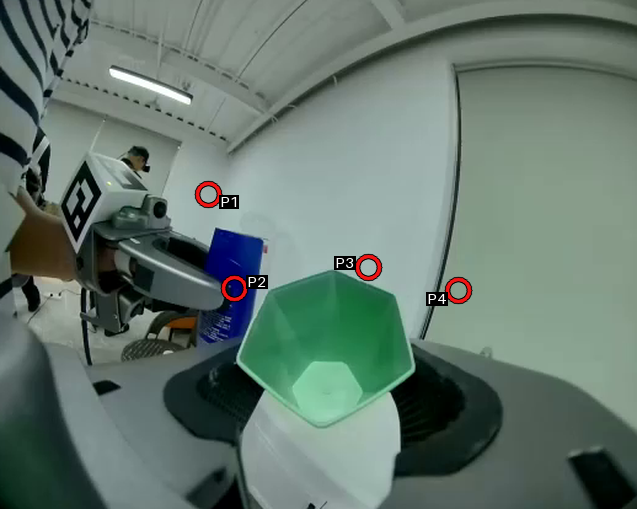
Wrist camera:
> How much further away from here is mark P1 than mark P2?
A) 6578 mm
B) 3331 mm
B
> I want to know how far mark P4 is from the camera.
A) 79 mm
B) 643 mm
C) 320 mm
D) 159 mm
B
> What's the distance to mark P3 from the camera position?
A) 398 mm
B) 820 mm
B
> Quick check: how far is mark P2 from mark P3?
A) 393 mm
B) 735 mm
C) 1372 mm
B
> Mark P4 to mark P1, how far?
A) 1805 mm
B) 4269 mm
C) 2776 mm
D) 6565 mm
B
